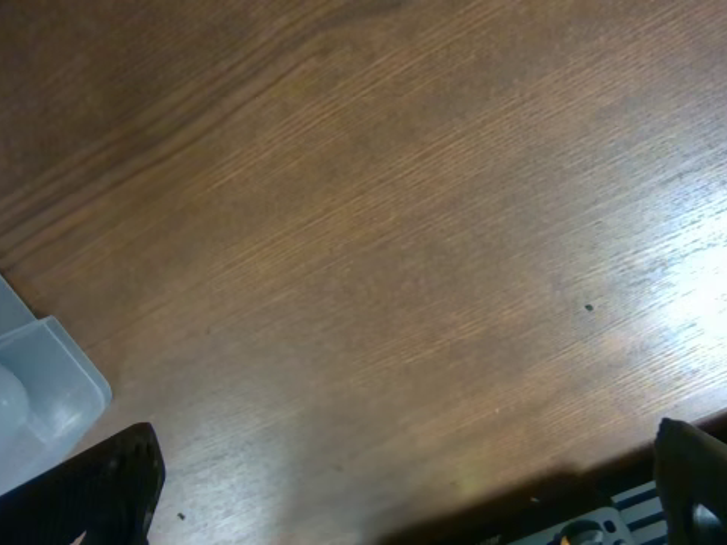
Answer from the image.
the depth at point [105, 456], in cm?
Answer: The depth is 8.3 cm.
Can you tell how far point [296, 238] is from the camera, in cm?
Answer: The depth is 29.9 cm.
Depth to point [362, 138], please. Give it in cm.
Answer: 27.5 cm.
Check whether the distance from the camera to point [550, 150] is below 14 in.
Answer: yes
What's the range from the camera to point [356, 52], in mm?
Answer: Maybe 261 mm.
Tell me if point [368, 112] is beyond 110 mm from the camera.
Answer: yes
